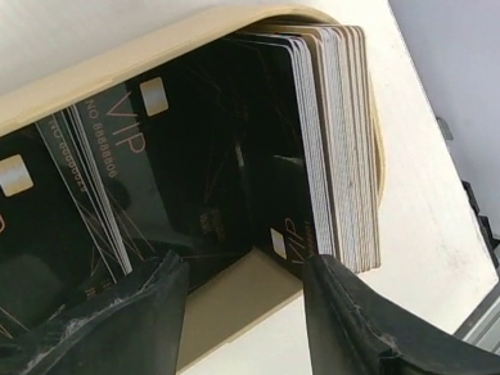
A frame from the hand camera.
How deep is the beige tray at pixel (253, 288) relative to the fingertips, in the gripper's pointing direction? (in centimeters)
1.5
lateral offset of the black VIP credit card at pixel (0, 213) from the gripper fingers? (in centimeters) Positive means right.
-7.2
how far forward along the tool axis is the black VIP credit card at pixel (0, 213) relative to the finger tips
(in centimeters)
1.0
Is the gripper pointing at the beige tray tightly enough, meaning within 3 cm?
no
